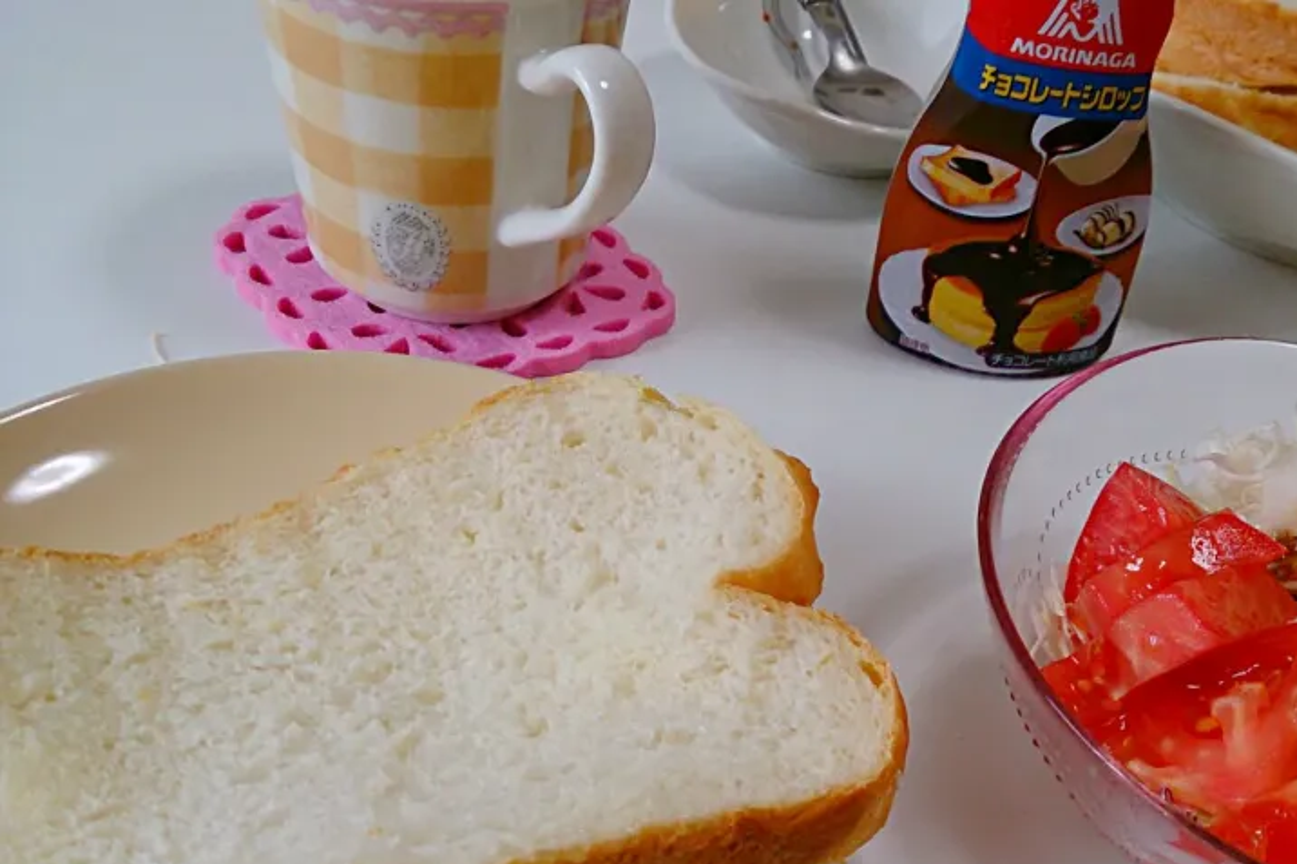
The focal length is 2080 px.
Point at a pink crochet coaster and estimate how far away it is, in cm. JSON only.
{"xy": [497, 345], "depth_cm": 48.9}
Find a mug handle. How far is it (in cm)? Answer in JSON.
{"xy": [609, 142], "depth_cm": 45.4}
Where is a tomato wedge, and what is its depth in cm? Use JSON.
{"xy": [1238, 716], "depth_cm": 39.5}
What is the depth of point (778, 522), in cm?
42.2
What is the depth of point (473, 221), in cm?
46.9
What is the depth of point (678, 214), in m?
0.57
